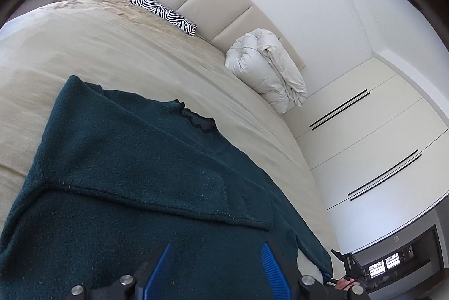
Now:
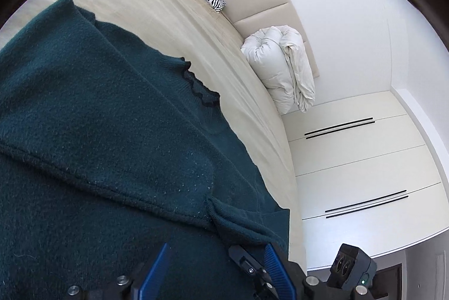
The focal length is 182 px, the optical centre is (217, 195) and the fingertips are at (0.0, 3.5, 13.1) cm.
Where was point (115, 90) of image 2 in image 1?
[139, 141]
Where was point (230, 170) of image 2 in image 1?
[238, 178]
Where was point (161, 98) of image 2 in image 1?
[171, 138]
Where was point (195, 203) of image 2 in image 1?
[214, 205]
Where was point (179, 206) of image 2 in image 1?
[203, 209]
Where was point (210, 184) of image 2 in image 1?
[222, 190]
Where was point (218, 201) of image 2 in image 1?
[232, 202]
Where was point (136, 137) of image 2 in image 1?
[162, 169]
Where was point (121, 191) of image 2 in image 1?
[162, 204]
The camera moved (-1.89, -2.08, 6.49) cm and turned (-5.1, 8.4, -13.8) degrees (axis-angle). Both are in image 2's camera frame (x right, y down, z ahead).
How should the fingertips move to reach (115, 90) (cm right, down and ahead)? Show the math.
Same point in image 1: (139, 141)
Lens distortion: too large to triangulate
Estimated depth ≈ 11.2 cm
Right of the camera ≈ -8.2 cm
Down from the camera ≈ -8.4 cm
Offset = (right, down, depth) - fingertips = (-8.2, -8.4, 11.2) - (0.0, 3.5, 13.1) = (-8.2, -11.9, -1.9) cm
Between the fingers? no
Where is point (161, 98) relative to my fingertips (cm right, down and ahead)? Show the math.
Same point in image 1: (171, 138)
Lens distortion: too large to triangulate
Estimated depth ≈ 15.8 cm
Right of the camera ≈ -5.7 cm
Down from the camera ≈ -9.7 cm
Offset = (right, down, depth) - fingertips = (-5.7, -9.7, 15.8) - (0.0, 3.5, 13.1) = (-5.7, -13.2, 2.7) cm
Between the fingers? no
